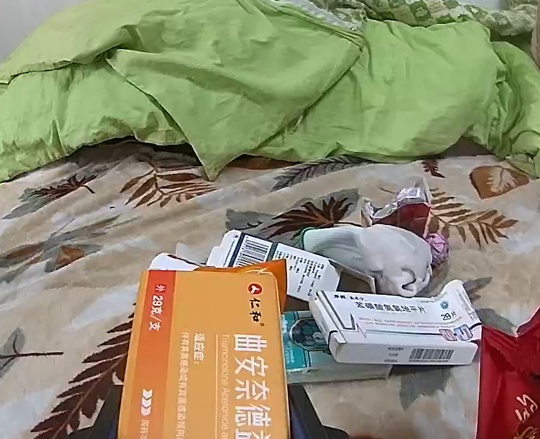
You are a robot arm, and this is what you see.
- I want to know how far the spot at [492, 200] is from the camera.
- About 46.9 centimetres.
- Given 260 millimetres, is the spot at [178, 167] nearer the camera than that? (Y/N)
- N.
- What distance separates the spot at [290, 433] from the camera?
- 9.4 centimetres, roughly.
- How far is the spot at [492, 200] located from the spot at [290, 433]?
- Roughly 48.2 centimetres in a straight line.
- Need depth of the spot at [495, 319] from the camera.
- The depth is 27.0 centimetres.
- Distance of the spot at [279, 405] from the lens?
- About 9.9 centimetres.
